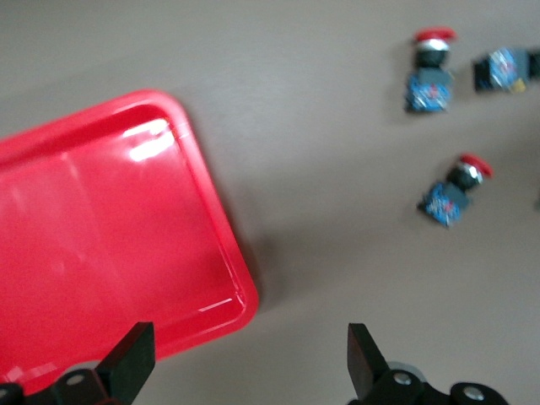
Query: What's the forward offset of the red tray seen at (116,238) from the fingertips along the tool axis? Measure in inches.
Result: 7.5 inches
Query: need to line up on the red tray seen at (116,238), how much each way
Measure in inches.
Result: Left by 6.2 inches, up by 0.4 inches
